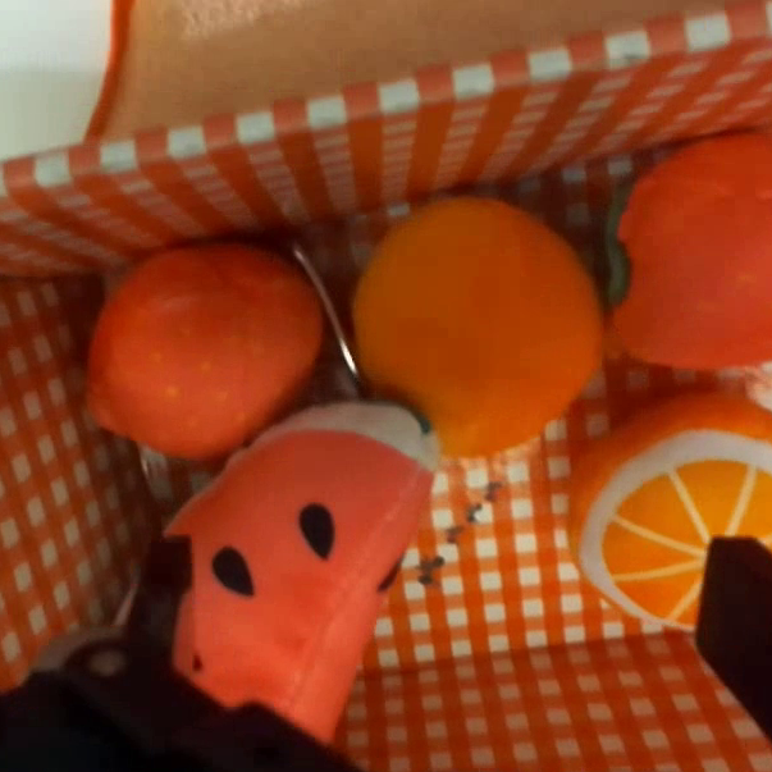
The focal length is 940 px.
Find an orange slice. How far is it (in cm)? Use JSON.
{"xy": [699, 474], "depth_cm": 20.4}
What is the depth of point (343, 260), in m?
0.233
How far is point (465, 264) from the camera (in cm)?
19.8
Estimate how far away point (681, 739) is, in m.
0.231
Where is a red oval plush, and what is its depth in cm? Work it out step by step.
Pixel: (750, 224)
Endpoints: (746, 364), (757, 134)
Size in pixels = sqrt((757 - 746)^2 + (364 - 134)^2) = 230 px
Actual size ≈ 4.6 cm
Distance = focal length * actual size / size in pixels = 940 * 4.6 / 230 = 18.8 cm
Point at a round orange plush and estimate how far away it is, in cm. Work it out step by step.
Pixel: (478, 305)
Endpoints: (384, 240), (569, 402)
Size in pixels = sqrt((569 - 384)^2 + (402 - 240)^2) = 246 px
Actual size ≈ 5.4 cm
Distance = focal length * actual size / size in pixels = 940 * 5.4 / 246 = 20.6 cm
